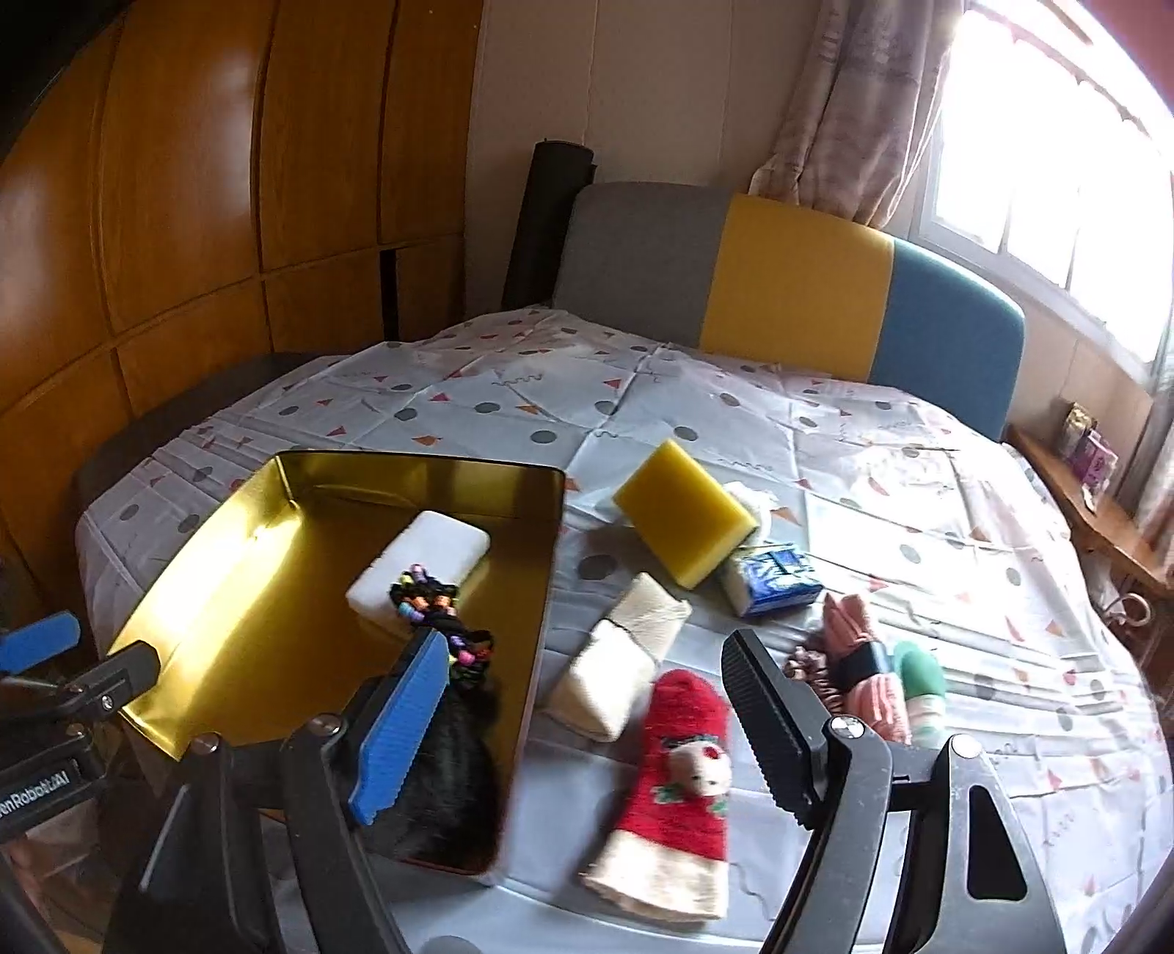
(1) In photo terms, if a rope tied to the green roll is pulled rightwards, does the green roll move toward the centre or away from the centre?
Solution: Away from the centre
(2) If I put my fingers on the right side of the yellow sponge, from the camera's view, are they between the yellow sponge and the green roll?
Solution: Yes
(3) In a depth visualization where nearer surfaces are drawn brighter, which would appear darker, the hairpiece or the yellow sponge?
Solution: The yellow sponge
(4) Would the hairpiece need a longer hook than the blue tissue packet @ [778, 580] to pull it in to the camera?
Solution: No
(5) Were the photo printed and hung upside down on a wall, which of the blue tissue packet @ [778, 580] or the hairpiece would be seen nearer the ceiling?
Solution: The hairpiece
